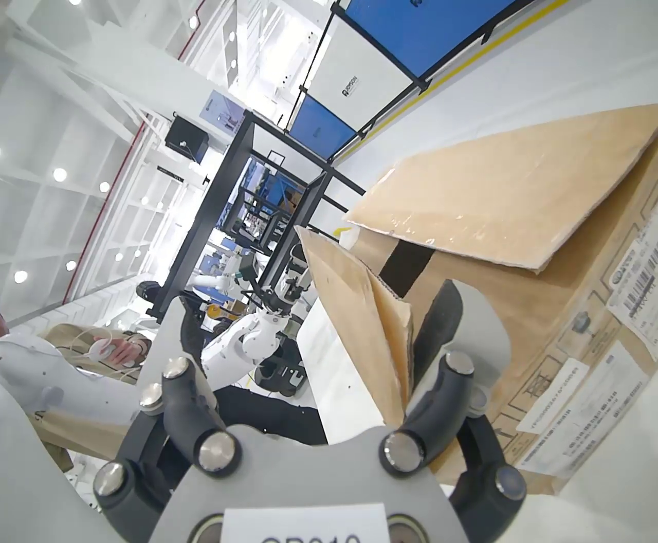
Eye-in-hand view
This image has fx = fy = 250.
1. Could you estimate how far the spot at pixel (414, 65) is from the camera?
2.29 meters
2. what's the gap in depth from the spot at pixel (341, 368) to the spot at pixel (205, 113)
2.78 meters
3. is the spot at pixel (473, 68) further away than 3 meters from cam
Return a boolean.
False
